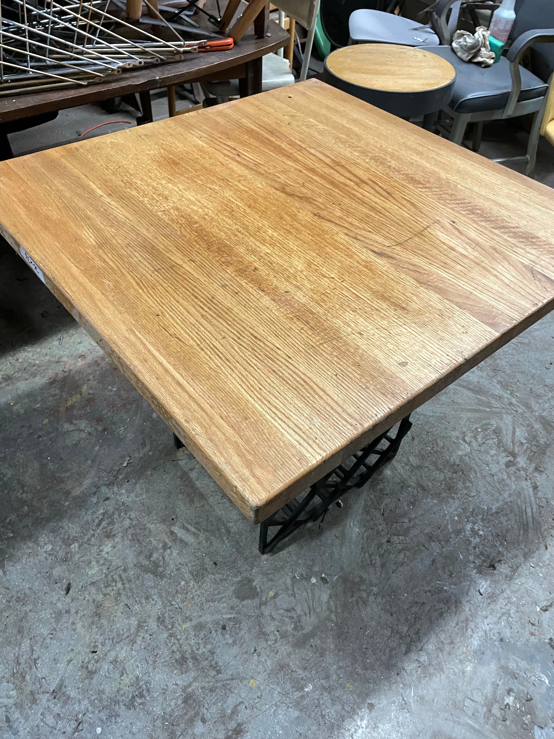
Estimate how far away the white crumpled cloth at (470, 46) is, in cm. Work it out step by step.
Endpoints: (451, 47), (490, 47)
Real span: about 20.1 cm
Apparent span = 490 - 451 = 39 px
Focal length: about 500 px
Distance from the camera = focal length * real span / apparent span = 500 * 20.1 / 39 = 257.7 cm
